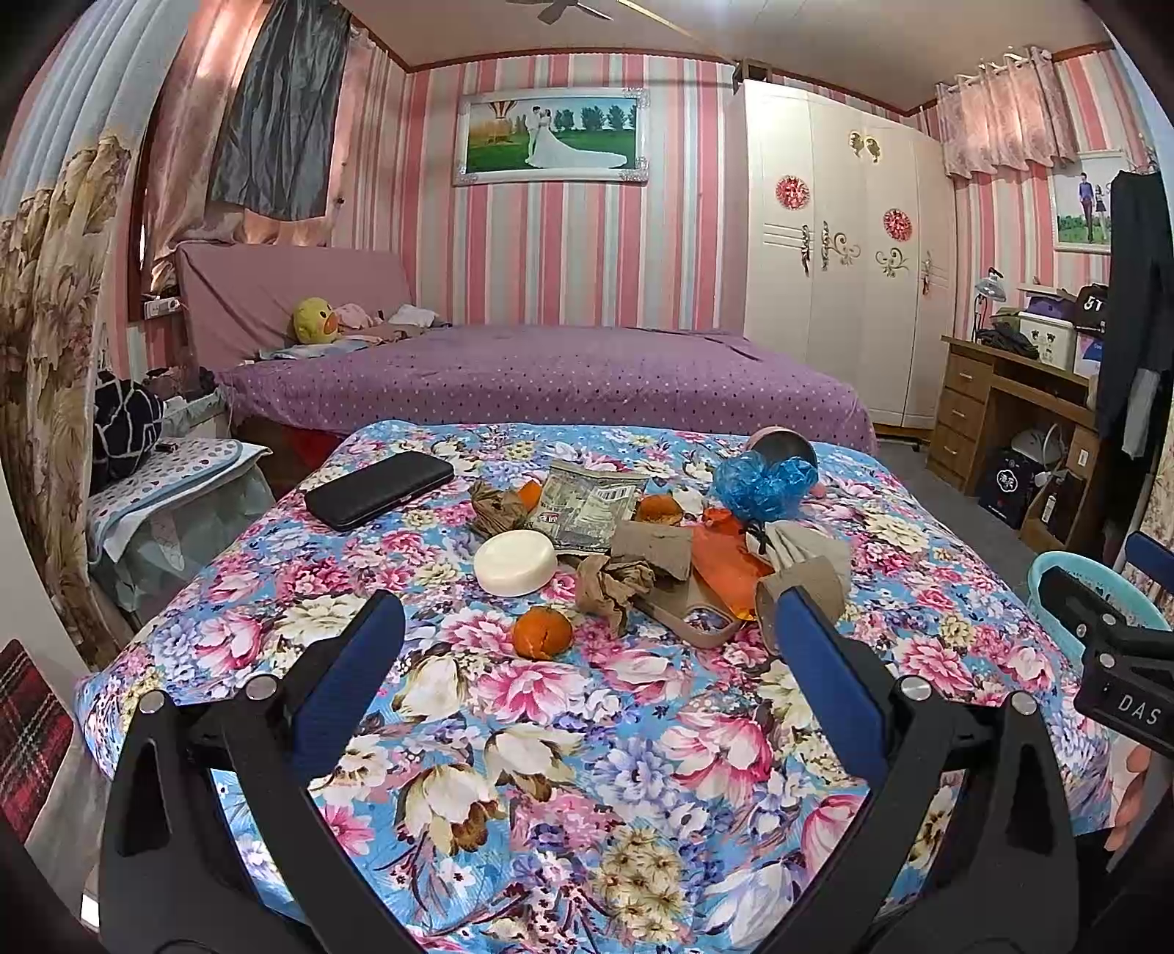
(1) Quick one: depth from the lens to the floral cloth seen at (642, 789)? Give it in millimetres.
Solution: The depth of the floral cloth seen at (642, 789) is 165 mm.
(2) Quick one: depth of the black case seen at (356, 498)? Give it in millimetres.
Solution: The depth of the black case seen at (356, 498) is 393 mm.
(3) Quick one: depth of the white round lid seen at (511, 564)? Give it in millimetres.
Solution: The depth of the white round lid seen at (511, 564) is 308 mm.
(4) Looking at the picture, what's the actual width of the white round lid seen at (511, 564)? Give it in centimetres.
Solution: The physical width of the white round lid seen at (511, 564) comes out to 5.8 cm.
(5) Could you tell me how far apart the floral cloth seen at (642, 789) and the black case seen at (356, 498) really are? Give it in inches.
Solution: As the crow flies, the floral cloth seen at (642, 789) to the black case seen at (356, 498) is 13.9 in.
